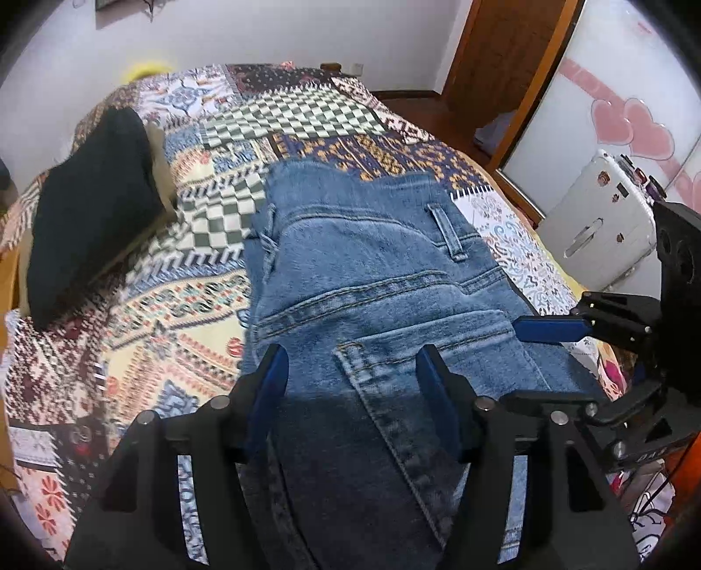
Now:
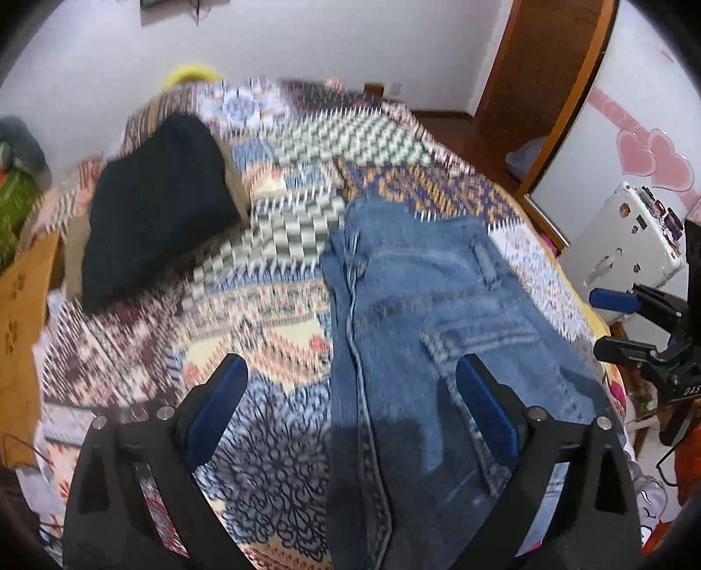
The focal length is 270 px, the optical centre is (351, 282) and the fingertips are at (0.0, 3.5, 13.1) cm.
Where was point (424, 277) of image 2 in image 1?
[359, 255]
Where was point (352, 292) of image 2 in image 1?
[261, 281]
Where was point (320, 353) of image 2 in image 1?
[238, 359]
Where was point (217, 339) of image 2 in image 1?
[132, 348]
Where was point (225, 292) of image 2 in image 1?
[141, 293]
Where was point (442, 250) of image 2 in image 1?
[388, 216]
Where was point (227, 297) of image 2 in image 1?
[141, 299]
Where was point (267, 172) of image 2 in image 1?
[195, 156]
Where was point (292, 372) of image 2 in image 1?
[208, 383]
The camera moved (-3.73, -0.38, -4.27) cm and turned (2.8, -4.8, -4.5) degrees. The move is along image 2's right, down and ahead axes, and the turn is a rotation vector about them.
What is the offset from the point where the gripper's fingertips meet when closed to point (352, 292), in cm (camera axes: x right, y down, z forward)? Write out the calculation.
In image 1: (261, 281)
Lens distortion: small
With the camera's turn undone = (261, 281) rotated by (-2.8, 4.8, 4.5) degrees = (285, 288)
Disparity in x = 285 − 352 = -67 px
Pixels from centre = 285 − 351 = -66 px
Depth = (focal length × move right − pixels from centre × move ahead) ÷ disparity = (270 × (-3.73) − (-66) × (-4.27)) ÷ (-67) = (-1007.1 − 281.82) ÷ (-67) = -1288.92 ÷ (-67) = 19.2 cm
Right of the camera = (x − centre x) × depth ÷ focal length = (352 − 351) × 19.2 ÷ 270 = 0.1 cm
Down from the camera = (y − centre y) × depth ÷ focal length = (292 − 282) × 19.2 ÷ 270 = 0.7 cm
Offset = (right, down, depth) − fingertips = (0.1, 0.7, 19.2) − (0.0, 3.5, 13.1) = (0.1, -2.8, 6.1) cm
Would closing now pinch that exact spot? no
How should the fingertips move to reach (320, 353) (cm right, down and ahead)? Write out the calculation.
In image 1: (238, 359)
Lens distortion: too large to triangulate
Estimated depth ≈ 19.5 cm
Right of the camera ≈ -2.4 cm
Down from the camera ≈ 5.3 cm
Offset = (right, down, depth) − fingertips = (-2.4, 5.3, 19.5) − (0.0, 3.5, 13.1) = (-2.4, 1.8, 6.4) cm
Would closing now pinch that exact spot? no
